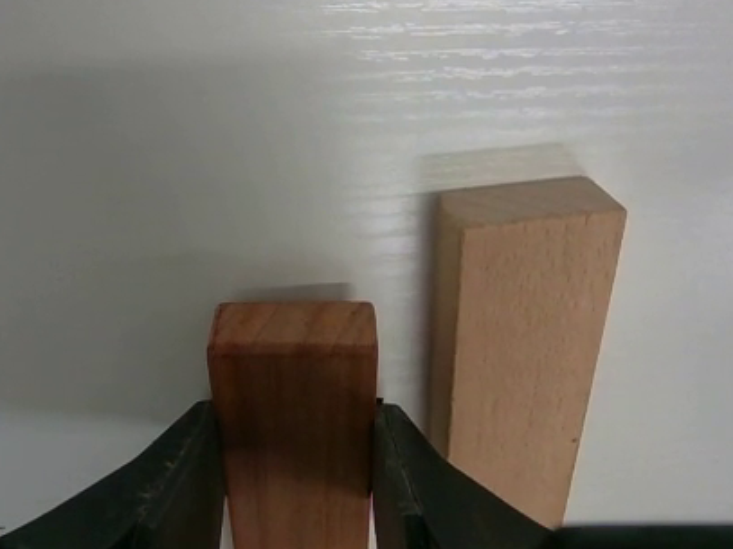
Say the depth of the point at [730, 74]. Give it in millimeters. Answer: 131 mm.
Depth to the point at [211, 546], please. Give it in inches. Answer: 4.6 in.
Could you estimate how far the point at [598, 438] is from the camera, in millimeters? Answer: 173 mm.
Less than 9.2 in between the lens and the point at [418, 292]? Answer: Yep.
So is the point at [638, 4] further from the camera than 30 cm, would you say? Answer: Nope.
